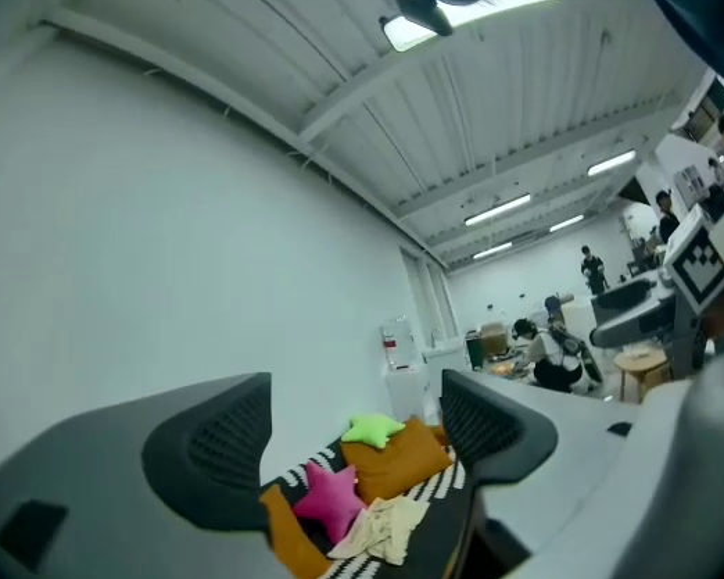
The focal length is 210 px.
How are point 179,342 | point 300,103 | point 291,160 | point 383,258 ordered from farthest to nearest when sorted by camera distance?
point 383,258
point 291,160
point 300,103
point 179,342

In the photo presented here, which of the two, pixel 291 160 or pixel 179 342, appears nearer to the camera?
pixel 179 342

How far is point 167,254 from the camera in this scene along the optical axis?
0.681 meters

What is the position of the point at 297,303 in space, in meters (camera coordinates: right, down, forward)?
(-0.399, 0.089, 1.274)

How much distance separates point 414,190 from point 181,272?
296.1 centimetres

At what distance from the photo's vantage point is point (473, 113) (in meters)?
1.603

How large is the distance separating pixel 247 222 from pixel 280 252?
0.271m

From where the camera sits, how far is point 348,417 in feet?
4.421

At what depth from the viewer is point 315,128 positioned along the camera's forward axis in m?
1.359

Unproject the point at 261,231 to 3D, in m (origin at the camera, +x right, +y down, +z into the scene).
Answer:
(-0.609, -0.347, 1.169)

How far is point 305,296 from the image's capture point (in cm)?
135.4

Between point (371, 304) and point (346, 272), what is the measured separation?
44.2 cm

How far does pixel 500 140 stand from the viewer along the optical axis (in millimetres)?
2020

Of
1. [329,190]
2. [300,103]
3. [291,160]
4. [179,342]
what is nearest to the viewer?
[179,342]

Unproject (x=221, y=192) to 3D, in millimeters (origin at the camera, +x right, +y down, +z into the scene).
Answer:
(-783, -528, 965)

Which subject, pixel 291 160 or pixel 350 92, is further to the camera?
pixel 291 160

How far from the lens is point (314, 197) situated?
69.78 inches

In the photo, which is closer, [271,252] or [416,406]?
[271,252]

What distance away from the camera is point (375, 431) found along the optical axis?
1137 millimetres

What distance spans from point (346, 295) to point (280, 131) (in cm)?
140.9

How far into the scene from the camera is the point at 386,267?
9.080 feet

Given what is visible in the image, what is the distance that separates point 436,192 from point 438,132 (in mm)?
1119

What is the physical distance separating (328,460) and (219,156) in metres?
1.861
